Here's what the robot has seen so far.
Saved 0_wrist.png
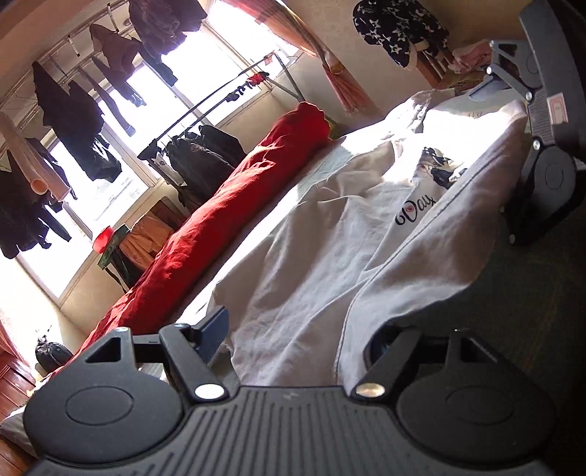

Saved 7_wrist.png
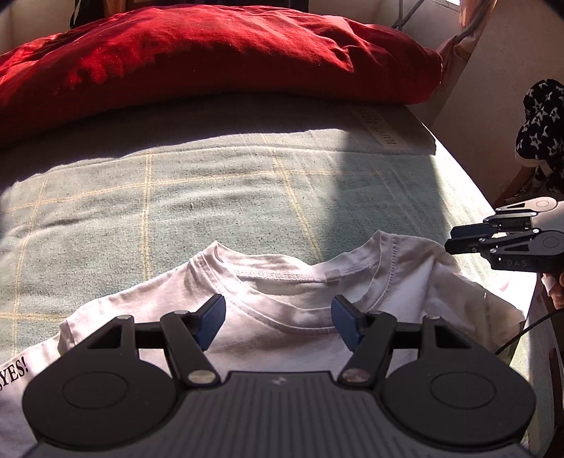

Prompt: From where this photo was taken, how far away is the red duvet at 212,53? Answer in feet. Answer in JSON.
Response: {"answer_ft": 1.1}

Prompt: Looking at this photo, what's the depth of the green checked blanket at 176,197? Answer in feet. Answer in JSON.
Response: {"answer_ft": 0.9}

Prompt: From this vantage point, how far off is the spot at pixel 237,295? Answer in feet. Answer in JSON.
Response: {"answer_ft": 0.7}

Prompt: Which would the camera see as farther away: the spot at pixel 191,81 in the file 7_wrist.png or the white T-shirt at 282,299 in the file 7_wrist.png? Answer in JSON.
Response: {"answer": "spot at pixel 191,81 in the file 7_wrist.png"}

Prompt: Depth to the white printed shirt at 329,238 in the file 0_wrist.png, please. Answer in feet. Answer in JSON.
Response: {"answer_ft": 1.2}

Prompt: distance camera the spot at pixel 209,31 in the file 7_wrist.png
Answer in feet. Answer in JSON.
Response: {"answer_ft": 1.0}

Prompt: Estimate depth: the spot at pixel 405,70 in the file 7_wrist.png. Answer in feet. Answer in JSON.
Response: {"answer_ft": 1.6}

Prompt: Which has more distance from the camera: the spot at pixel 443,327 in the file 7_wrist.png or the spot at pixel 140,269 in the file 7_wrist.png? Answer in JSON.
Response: {"answer": "spot at pixel 140,269 in the file 7_wrist.png"}

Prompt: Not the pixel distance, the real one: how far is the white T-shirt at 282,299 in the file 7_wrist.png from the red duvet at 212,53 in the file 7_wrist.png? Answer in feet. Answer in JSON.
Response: {"answer_ft": 1.2}

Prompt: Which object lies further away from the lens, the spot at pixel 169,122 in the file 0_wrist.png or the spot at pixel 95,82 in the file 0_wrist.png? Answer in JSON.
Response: {"answer": "spot at pixel 169,122 in the file 0_wrist.png"}

